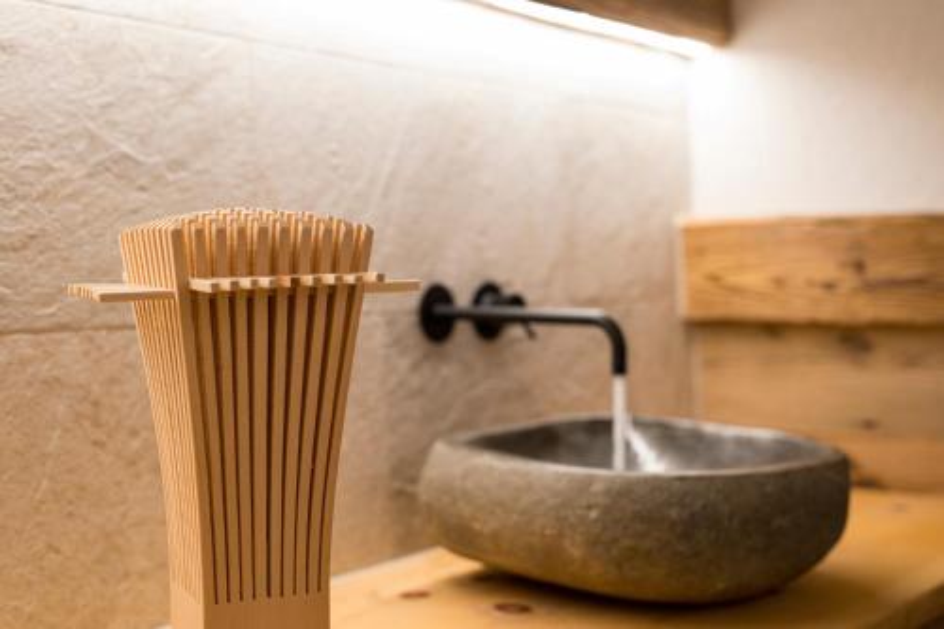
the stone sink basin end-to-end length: 0.35 m
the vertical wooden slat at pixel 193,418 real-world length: 0.26 m
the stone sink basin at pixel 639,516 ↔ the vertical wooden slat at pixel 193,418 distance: 0.42 m
